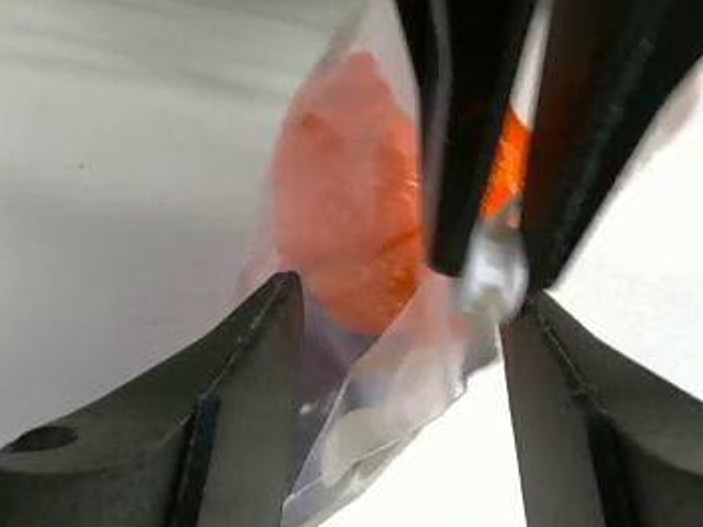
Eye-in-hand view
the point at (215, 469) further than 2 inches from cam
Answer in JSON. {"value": true}
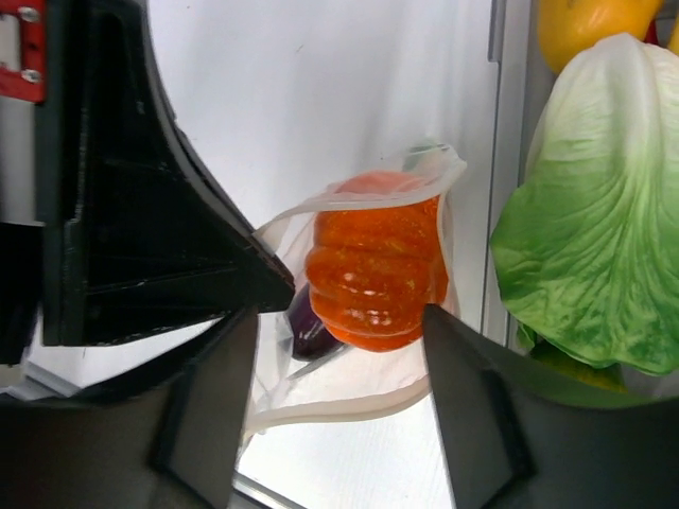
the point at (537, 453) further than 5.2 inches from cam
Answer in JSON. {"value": false}
